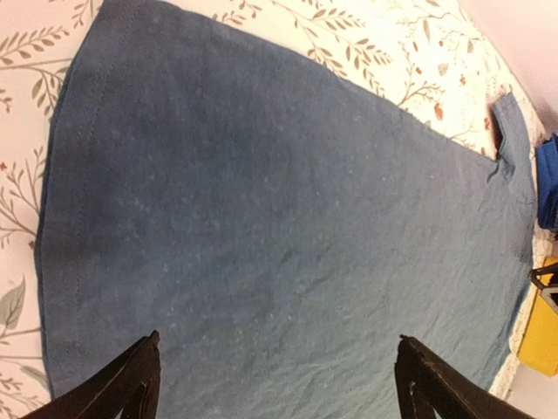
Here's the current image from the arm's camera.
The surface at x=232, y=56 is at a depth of 0.15 m.
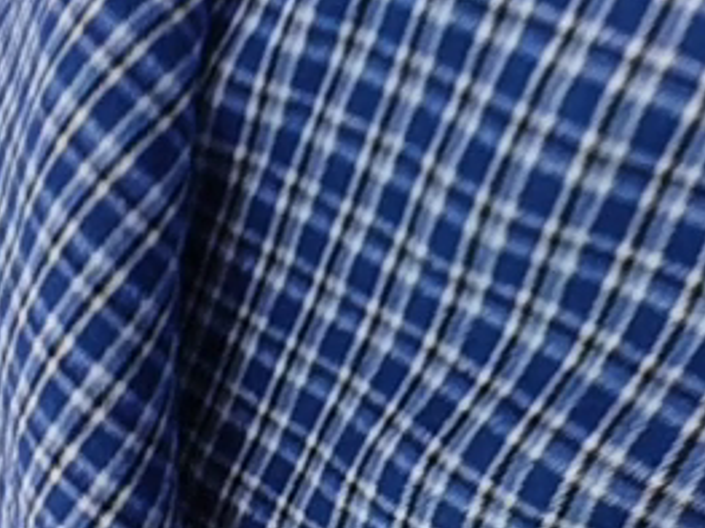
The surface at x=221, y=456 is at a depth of 0.12 m.
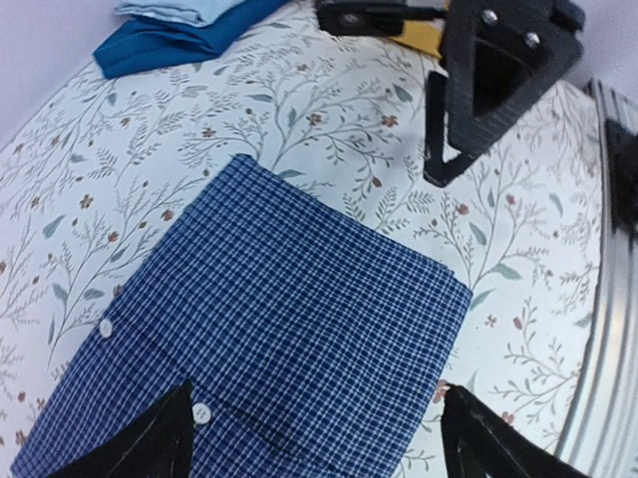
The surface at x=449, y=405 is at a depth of 0.09 m.
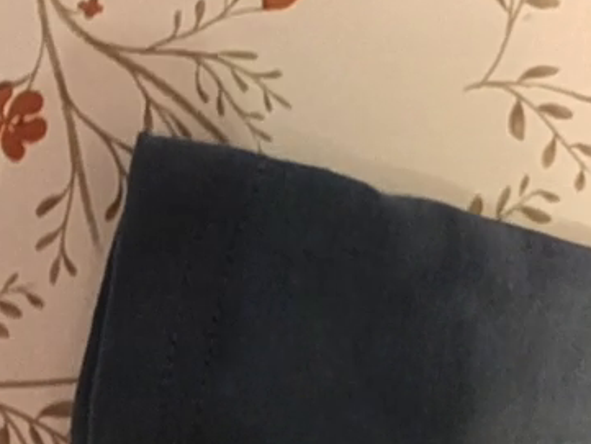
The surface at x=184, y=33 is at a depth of 0.09 m.
